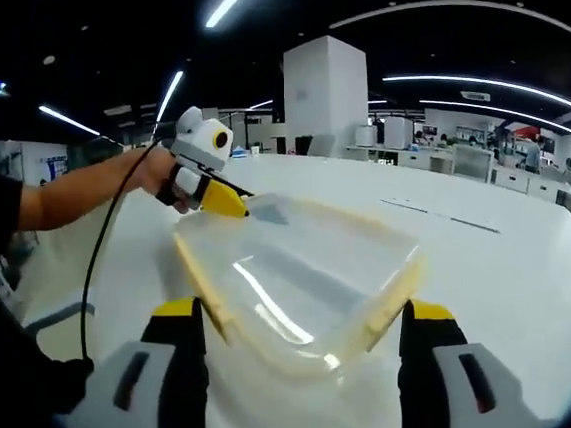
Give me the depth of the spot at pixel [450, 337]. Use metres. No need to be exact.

Its depth is about 0.06 m.

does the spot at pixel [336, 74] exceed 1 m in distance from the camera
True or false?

True.

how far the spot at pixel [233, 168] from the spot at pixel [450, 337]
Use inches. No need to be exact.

It's about 45 in.

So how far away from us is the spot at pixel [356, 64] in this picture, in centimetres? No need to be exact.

The spot at pixel [356, 64] sits about 279 cm away.

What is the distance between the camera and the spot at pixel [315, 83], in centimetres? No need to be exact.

Roughly 277 cm.

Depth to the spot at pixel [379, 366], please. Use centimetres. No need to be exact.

Close to 11 cm.

